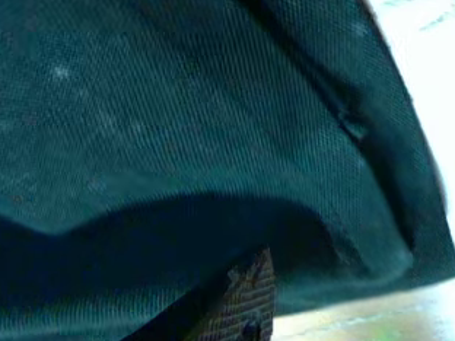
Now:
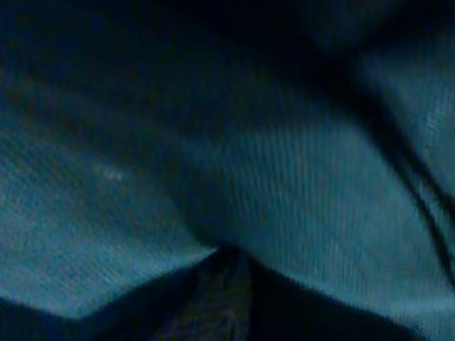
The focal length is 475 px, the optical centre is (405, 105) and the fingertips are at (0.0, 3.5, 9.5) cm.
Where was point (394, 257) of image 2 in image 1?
[294, 117]
